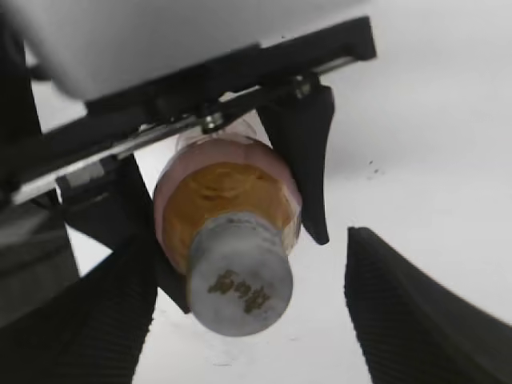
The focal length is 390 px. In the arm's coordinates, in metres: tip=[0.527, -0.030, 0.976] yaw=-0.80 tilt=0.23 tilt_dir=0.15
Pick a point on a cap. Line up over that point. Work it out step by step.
Cap: pixel (240, 276)
Where the gripper would land: (253, 259)
Gap right in the image ≈ -0.008 m
Gap up in the image ≈ 0.010 m, ignoring height (the point only appears below the landing spot because of the viewpoint)
Image right, in the arm's axes = (cos(yaw), sin(yaw)) = (cos(-0.80), sin(-0.80)) = (0.697, -0.717)
Image up, in the arm's axes = (-sin(yaw), cos(yaw)) = (0.717, 0.697)
Move = gap right × image right + gap up × image up = -0.008 × (0.697, -0.717) + 0.010 × (0.717, 0.697) = (0.002, 0.013) m
Goal = tip + move = (0.527, -0.030) + (0.002, 0.013) = (0.529, -0.017) m
Length of the move = √(0.002² + 0.013²) = 0.013 m
Lined up to begin with (within 0.02 m)? 0.013 < 0.02, so yes
